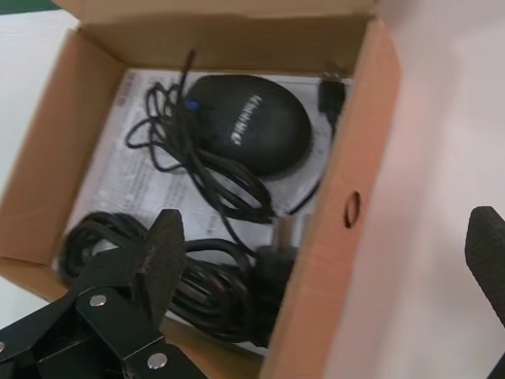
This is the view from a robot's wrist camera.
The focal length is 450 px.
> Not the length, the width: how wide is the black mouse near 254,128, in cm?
roughly 4.7 centimetres
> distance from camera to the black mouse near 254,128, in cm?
roughly 23.4 centimetres
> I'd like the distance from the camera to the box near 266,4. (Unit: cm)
roughly 22.6 centimetres
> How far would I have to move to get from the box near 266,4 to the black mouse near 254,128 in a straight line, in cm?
roughly 6.2 centimetres
